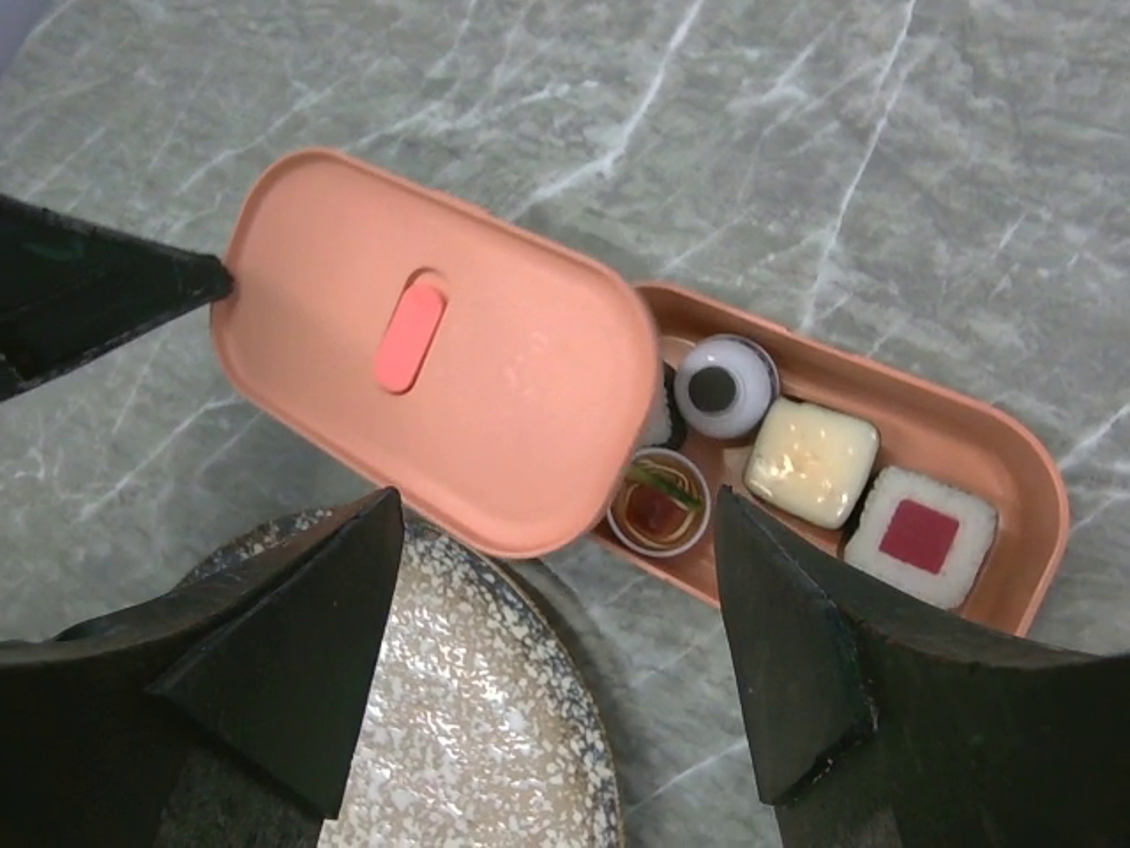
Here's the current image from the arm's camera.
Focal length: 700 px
The estimated width of the lid is 100 mm.
The estimated distance from the food at pixel (924, 537) to the lid at pixel (472, 363) is 166 mm.
Seen from the camera, the lid lies at a depth of 233 mm.
